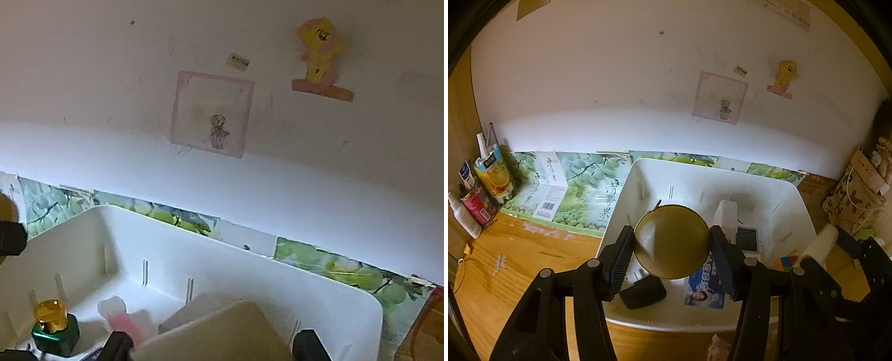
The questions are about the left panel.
Does the camera see the point at (x=224, y=357) from a shorter distance than the small green bottle at (x=56, y=328)?
Answer:
Yes
which one closer to camera, the point at (x=46, y=358) or the point at (x=71, y=138)?
Answer:
point at (x=46, y=358)
Quick one: depth of the point at (x=416, y=156)? Use cm. Number only.
Answer:
24
Give me the range from the camera to the point at (x=184, y=62). Use cm. Number only.
Answer:
29
Camera distance of the point at (x=317, y=136)? Use cm. Number only.
Answer:
26
